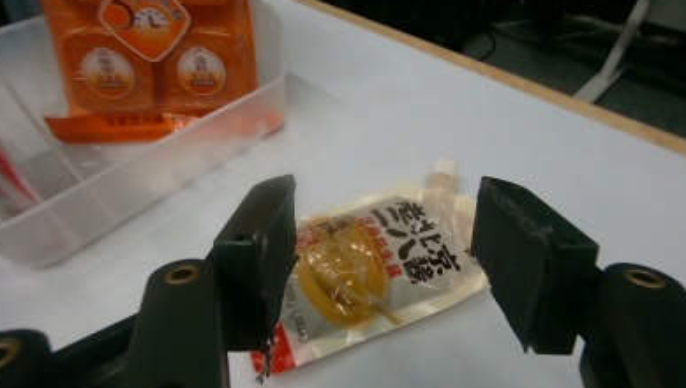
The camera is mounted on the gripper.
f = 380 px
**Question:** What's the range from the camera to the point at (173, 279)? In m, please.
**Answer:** 0.068 meters.

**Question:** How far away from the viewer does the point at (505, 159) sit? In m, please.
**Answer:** 0.297 meters.

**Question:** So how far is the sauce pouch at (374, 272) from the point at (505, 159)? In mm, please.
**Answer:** 154 millimeters.

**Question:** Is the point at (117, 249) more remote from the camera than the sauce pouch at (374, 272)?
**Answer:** Yes.

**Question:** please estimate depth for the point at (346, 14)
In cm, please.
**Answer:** 51.5 centimeters.

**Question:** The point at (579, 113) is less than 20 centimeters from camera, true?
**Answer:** No.

